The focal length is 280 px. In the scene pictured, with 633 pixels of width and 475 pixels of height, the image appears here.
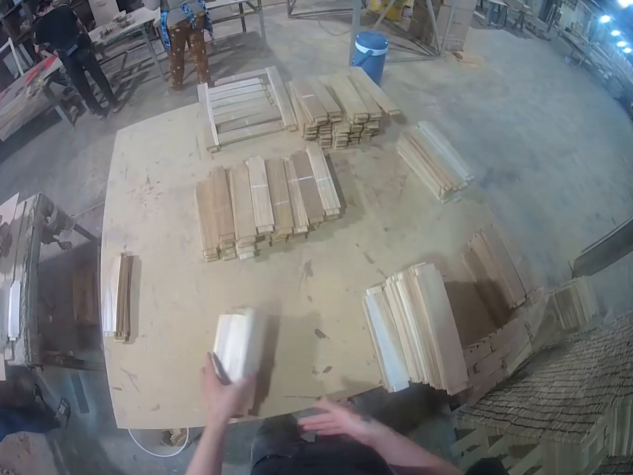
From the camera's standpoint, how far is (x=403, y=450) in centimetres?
39.4

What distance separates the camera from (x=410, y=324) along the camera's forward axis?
0.526 m

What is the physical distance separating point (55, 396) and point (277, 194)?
192.0cm

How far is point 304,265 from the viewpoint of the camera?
71.3 centimetres

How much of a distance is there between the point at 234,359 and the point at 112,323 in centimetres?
35.7

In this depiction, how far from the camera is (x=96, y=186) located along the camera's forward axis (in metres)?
1.899

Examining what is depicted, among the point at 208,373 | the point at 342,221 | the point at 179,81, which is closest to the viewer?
the point at 208,373

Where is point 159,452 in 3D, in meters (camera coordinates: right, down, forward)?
(-0.641, 0.953, 0.820)

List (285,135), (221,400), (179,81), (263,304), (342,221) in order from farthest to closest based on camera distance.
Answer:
(179,81), (285,135), (342,221), (263,304), (221,400)

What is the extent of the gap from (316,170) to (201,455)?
73.1cm

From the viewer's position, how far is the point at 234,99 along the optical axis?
37.48 inches

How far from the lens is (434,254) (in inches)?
29.42

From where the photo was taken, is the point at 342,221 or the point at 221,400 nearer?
the point at 221,400

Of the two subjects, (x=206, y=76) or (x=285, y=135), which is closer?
(x=285, y=135)

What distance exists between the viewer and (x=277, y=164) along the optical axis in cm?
76.2

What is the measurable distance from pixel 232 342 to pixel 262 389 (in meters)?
0.127

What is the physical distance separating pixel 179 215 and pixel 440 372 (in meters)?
0.759

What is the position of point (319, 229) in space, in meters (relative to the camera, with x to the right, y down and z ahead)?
(0.009, -0.021, 0.753)

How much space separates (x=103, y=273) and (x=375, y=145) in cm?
93.3

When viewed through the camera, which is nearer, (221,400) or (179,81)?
(221,400)

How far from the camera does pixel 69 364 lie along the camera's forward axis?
0.788 m

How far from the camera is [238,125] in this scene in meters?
0.893

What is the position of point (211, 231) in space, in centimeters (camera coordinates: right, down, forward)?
(-26.8, -1.5, 69.0)
